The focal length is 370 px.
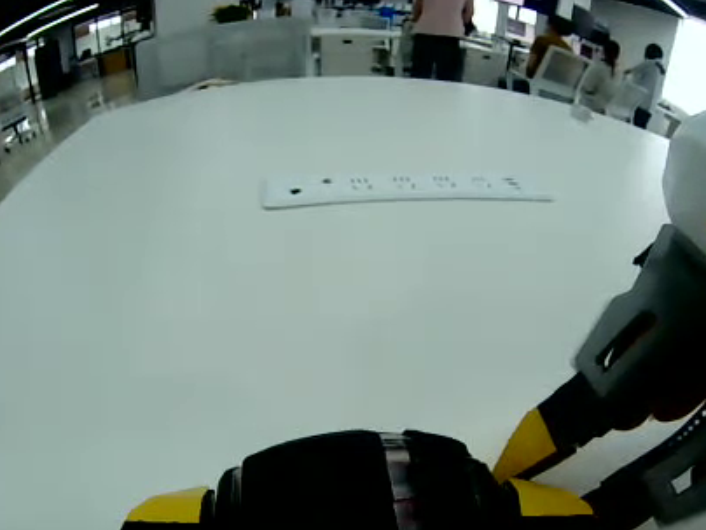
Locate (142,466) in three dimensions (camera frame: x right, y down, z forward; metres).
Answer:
(-0.107, 0.095, 0.142)

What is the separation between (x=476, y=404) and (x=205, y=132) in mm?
505

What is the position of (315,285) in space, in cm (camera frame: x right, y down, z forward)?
(-2.5, 1.4, 24.4)

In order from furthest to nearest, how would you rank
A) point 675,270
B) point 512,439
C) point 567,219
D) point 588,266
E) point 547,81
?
point 547,81, point 567,219, point 588,266, point 512,439, point 675,270

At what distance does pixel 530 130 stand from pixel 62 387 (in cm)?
73.3

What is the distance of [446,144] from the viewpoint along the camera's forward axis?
18.59 inches

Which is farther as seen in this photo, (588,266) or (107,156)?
(107,156)

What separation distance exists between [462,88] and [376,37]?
2789 mm

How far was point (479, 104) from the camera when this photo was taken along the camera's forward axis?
701 mm

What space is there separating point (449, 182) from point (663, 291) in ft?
0.96

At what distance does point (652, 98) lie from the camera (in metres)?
2.73

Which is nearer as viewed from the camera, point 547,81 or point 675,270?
point 675,270

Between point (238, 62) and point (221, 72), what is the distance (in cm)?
5.2

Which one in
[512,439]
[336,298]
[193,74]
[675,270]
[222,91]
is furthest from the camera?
[193,74]

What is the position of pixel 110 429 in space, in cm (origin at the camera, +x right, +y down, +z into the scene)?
(-13.4, 8.4, 15.5)

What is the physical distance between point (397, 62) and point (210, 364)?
3677 millimetres

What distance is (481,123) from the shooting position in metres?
0.58

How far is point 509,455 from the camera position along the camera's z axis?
12.9cm

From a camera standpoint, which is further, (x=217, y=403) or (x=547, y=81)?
(x=547, y=81)

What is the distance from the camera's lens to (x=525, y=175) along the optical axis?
41.5 cm

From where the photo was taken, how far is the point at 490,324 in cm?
22.3

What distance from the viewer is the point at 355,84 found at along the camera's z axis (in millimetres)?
742

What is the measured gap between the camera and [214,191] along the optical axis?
34.7cm
